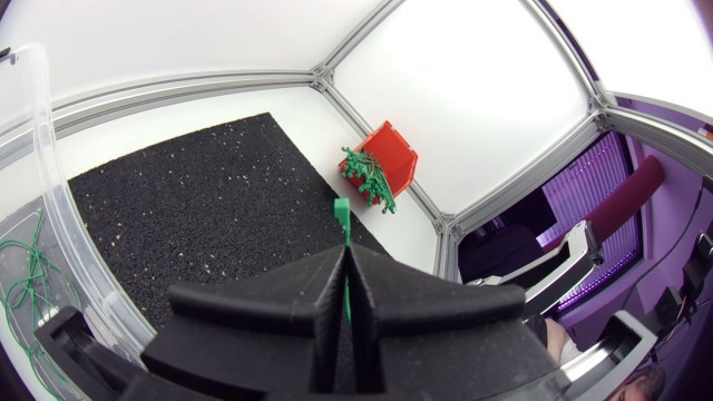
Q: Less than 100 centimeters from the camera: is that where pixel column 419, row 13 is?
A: Yes.
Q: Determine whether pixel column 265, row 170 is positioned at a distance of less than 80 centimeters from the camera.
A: Yes.
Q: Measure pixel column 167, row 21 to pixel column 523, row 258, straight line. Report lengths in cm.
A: 127.9 centimeters.
